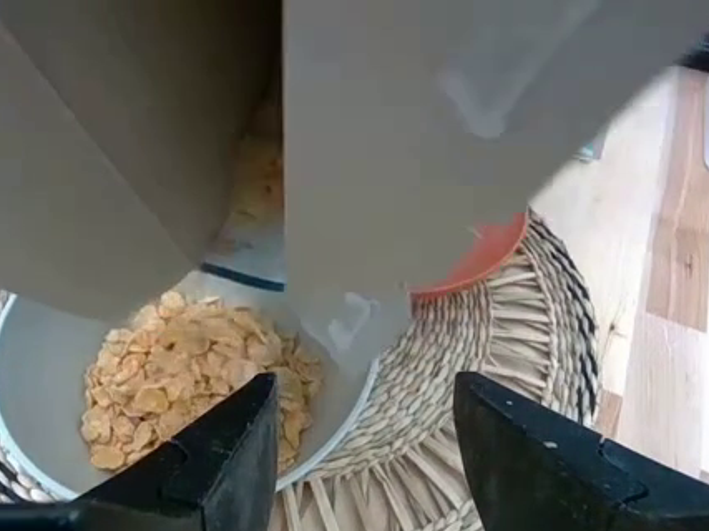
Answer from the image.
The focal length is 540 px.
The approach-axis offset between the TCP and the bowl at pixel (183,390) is 128 mm.
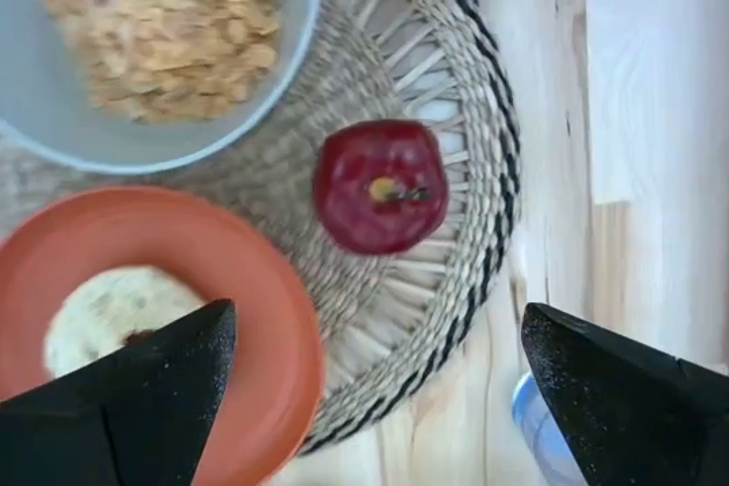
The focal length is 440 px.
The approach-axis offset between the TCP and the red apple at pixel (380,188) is 82 mm.
